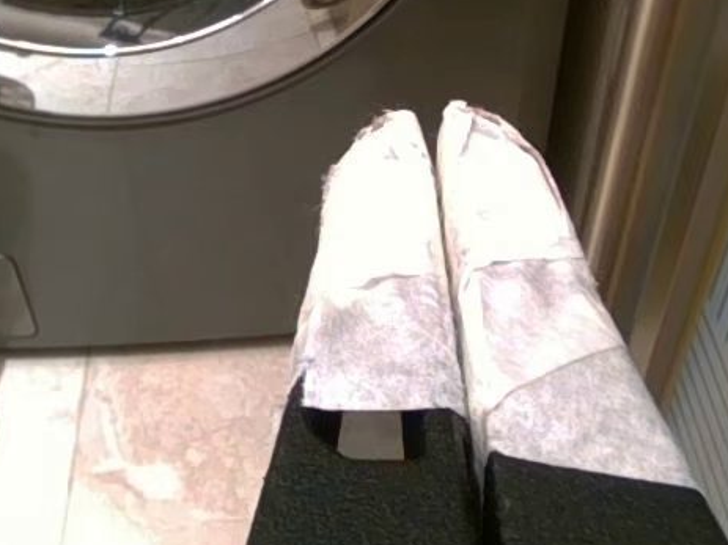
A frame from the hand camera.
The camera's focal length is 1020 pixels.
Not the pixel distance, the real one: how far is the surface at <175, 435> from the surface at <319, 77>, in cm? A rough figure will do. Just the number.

36

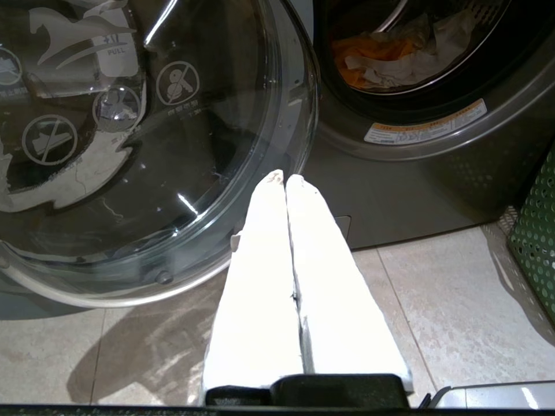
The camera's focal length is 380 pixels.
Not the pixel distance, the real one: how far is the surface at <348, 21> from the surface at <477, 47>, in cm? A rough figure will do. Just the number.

41

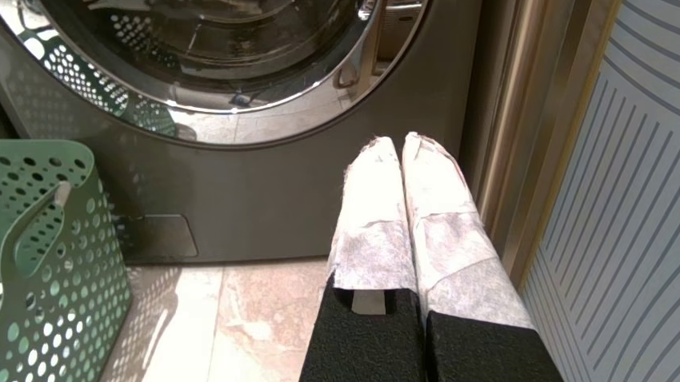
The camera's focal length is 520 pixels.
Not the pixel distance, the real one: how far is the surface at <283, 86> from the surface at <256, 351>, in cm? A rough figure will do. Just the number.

43

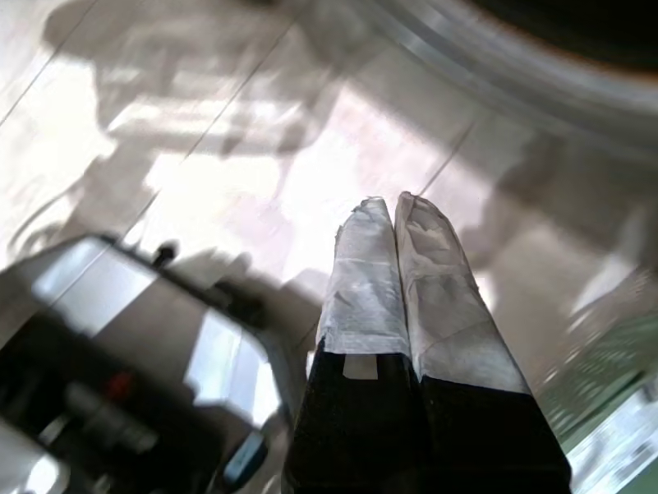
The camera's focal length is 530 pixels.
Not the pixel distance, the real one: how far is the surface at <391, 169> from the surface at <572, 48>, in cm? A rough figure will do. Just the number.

41

